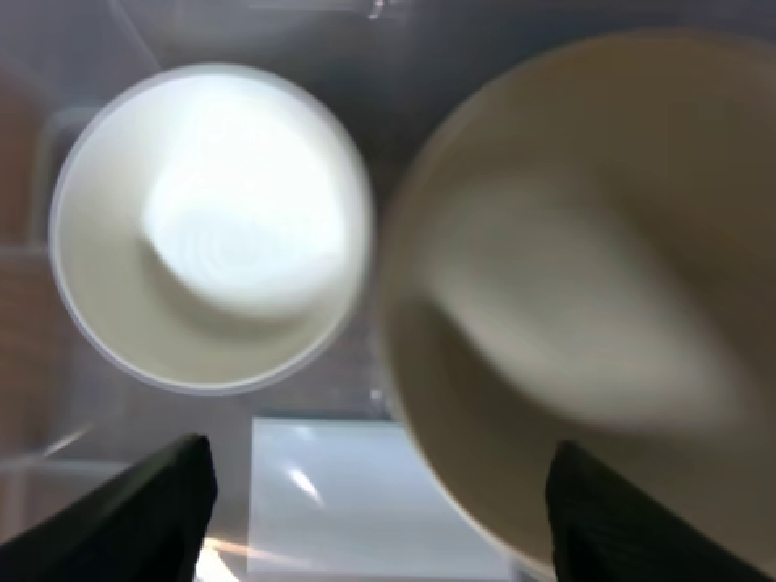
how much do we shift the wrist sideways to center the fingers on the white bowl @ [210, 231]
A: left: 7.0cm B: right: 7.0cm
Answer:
A
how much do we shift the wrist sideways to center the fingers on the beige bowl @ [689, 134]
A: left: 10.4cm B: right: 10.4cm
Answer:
B
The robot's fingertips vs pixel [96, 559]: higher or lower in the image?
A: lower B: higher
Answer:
B
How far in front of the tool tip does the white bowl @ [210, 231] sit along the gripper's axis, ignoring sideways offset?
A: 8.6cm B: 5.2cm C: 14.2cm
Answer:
C
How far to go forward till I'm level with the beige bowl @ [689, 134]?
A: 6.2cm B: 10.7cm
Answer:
B
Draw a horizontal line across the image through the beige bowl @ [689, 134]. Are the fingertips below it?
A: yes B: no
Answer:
A
